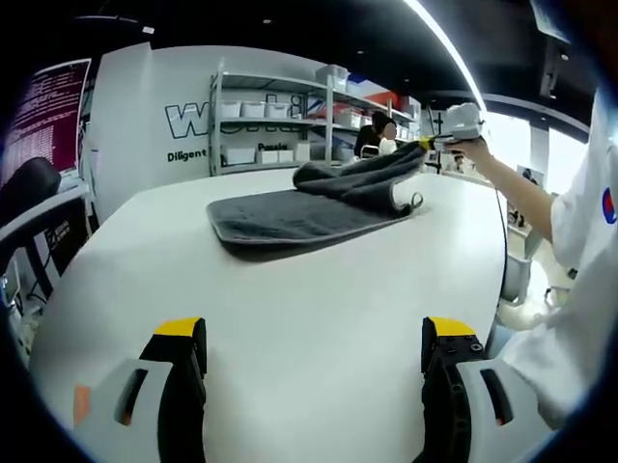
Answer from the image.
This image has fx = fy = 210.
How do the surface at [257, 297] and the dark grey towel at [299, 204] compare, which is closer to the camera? the surface at [257, 297]
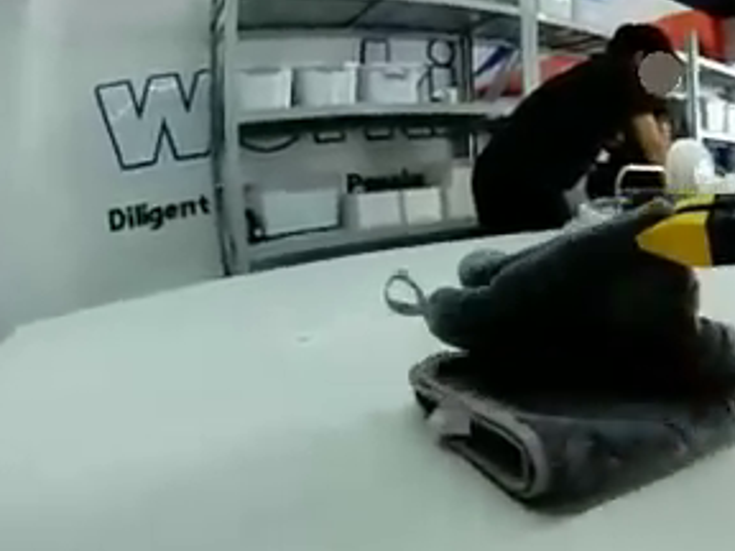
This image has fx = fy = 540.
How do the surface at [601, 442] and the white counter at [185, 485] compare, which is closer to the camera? the surface at [601, 442]
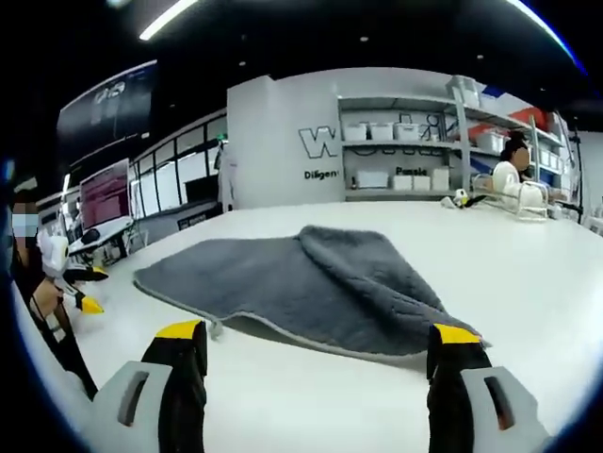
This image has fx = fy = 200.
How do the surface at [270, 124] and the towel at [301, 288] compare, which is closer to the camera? the towel at [301, 288]
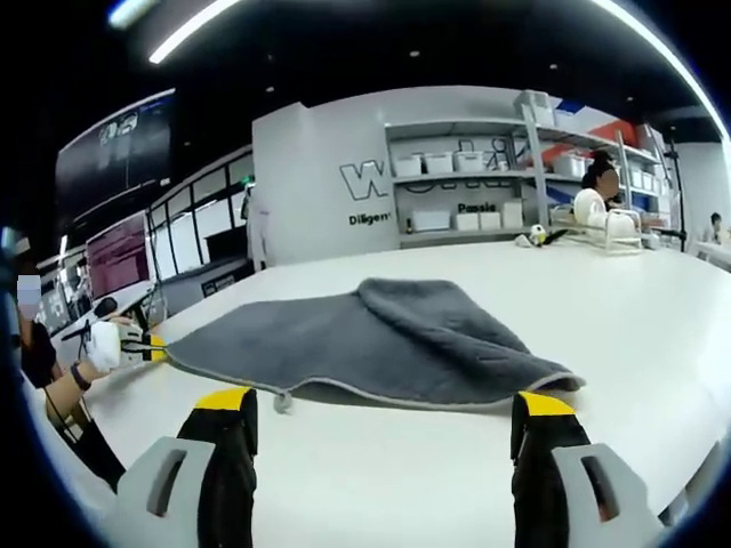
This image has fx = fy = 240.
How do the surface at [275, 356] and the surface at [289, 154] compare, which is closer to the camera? the surface at [275, 356]
